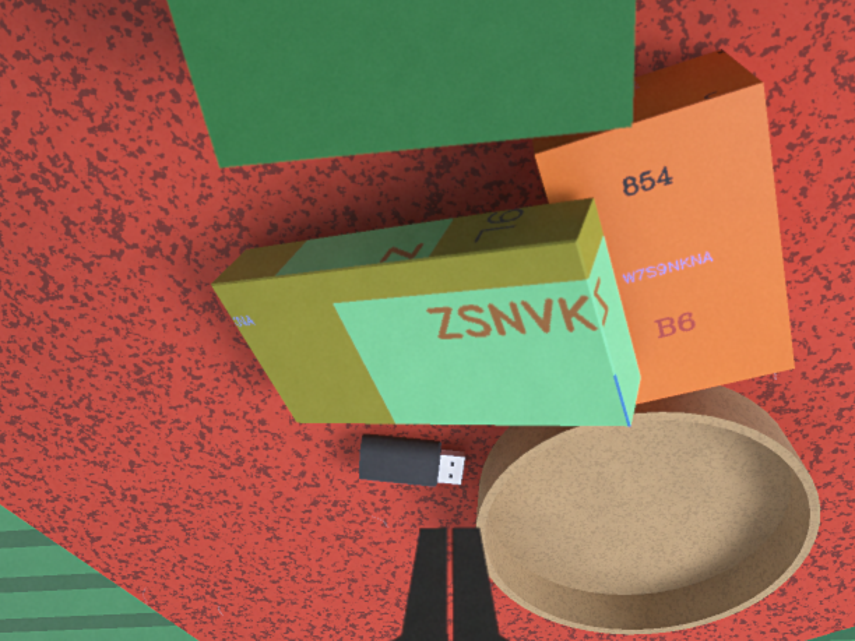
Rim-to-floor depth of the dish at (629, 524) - 15 mm
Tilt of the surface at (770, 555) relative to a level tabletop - 87°
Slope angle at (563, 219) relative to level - 90°
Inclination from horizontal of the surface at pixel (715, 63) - 90°
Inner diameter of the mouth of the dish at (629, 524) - 113 mm
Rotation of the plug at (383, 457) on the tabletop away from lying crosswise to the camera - 4°
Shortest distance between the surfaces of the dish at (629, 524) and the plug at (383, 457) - 7 mm
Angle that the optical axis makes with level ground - 55°
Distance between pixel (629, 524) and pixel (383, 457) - 99 mm
